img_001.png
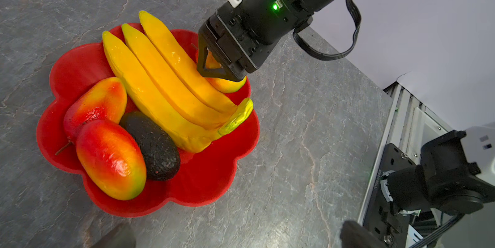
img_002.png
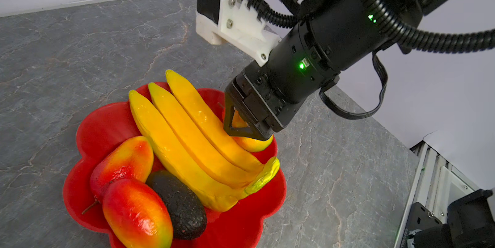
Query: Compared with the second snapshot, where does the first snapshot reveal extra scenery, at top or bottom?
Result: Bottom.
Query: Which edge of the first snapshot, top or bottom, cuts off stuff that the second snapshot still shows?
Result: Top.
